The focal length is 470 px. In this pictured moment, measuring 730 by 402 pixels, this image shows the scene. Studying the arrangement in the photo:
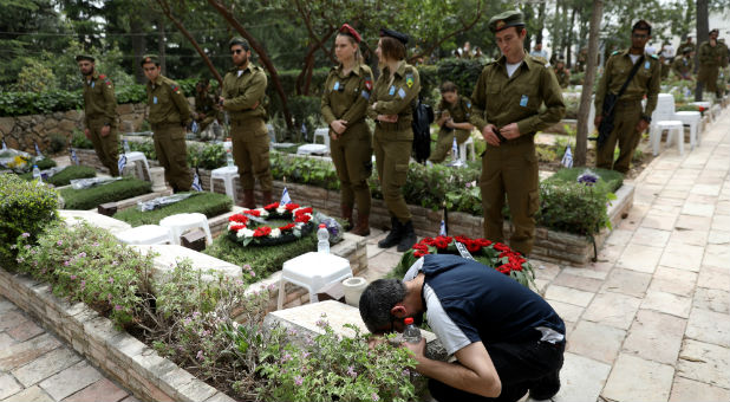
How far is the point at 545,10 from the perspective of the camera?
77.7 ft

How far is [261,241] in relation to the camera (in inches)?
151

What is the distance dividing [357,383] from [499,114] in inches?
99.2

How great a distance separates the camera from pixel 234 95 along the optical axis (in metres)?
5.42

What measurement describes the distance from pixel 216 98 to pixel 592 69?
7.99m

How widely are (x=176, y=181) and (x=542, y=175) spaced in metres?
5.14

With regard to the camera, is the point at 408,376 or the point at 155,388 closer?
the point at 408,376

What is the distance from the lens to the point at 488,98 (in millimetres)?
3641

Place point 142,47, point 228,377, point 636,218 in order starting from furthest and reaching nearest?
point 142,47 > point 636,218 > point 228,377

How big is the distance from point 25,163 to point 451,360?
326 inches

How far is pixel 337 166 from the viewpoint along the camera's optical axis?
487cm

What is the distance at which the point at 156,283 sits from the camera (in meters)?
2.81

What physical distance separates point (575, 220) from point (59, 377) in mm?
4009

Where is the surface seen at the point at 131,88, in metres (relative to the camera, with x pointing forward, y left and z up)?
(12.20, 6.12, 2.96)

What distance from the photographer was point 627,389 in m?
2.54

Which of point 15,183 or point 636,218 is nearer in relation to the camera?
point 15,183

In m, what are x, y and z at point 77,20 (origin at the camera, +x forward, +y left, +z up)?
(16.56, 10.24, 6.41)

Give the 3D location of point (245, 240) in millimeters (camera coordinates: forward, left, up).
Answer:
(3828, 987, -326)

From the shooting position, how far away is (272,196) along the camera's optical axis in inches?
240

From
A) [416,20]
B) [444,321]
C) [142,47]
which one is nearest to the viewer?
[444,321]

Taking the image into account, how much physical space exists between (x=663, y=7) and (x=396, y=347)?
25.6 meters

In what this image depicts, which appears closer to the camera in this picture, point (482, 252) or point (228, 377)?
point (228, 377)

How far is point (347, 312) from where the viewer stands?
263cm
